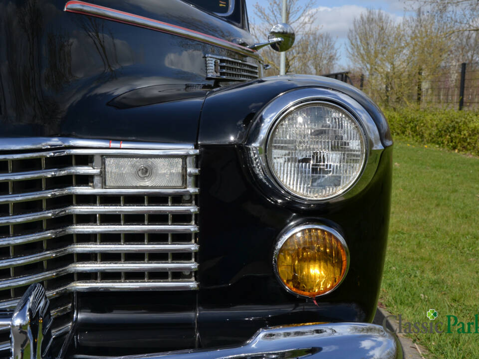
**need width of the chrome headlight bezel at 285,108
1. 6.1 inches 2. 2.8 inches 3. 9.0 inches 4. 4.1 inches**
3.

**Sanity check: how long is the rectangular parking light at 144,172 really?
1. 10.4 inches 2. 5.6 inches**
2.

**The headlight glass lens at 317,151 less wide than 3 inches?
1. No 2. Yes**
1.

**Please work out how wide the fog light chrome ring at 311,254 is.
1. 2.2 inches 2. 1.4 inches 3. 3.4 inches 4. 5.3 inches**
4.

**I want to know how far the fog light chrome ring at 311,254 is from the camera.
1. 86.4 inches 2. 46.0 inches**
2.

